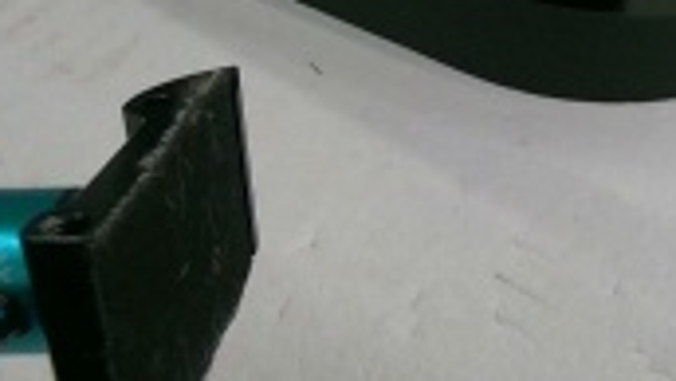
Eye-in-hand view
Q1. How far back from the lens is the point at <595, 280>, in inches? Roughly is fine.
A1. 7 in.

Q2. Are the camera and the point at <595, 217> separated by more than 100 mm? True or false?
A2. True.

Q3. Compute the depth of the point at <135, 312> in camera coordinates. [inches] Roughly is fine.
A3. 3 in.

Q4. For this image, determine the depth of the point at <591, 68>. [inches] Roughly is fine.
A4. 8 in.

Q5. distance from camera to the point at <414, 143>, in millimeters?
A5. 219 mm.

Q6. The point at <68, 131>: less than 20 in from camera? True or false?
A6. True.

